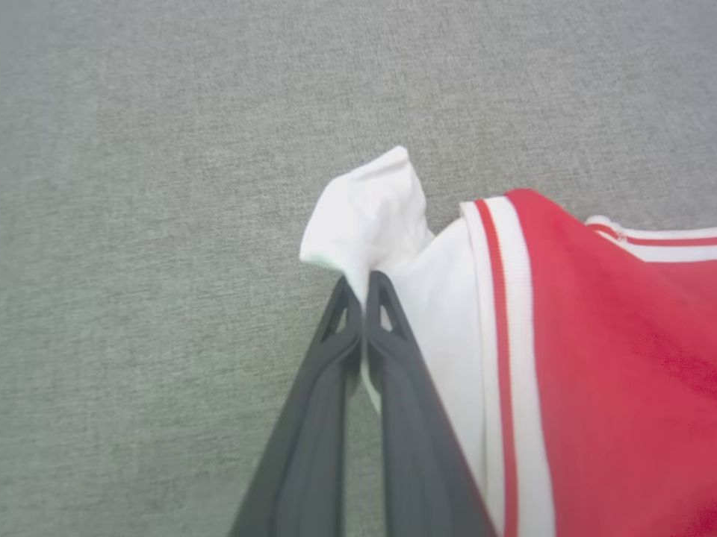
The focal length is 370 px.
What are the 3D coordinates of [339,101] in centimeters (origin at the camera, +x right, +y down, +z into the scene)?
(-0.9, -7.8, 16.9)

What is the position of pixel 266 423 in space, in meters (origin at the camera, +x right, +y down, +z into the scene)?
(-0.032, 0.055, 0.132)

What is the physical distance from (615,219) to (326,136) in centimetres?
12.9

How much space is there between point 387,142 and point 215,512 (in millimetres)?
155

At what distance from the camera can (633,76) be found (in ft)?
0.54

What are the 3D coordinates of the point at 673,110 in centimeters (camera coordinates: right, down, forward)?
(15.0, -7.6, 15.9)

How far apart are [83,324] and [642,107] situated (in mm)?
261

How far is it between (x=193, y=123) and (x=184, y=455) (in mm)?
139

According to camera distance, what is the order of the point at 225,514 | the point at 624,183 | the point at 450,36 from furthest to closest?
the point at 450,36 > the point at 624,183 > the point at 225,514

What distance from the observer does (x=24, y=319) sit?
0.15 metres

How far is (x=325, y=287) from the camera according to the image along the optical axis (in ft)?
0.47

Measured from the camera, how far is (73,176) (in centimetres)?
16.6

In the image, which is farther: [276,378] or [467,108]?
[467,108]

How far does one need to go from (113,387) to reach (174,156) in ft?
0.32

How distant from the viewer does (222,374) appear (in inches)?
5.39

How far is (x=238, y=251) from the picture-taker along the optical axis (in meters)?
0.15

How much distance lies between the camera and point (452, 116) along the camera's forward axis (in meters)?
0.16

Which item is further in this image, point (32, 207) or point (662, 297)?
point (32, 207)

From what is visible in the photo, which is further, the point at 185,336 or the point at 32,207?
the point at 32,207

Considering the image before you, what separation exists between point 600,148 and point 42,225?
0.25 metres

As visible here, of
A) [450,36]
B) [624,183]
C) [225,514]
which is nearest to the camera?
[225,514]

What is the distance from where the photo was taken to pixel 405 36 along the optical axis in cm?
17.9

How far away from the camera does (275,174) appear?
15.9 centimetres
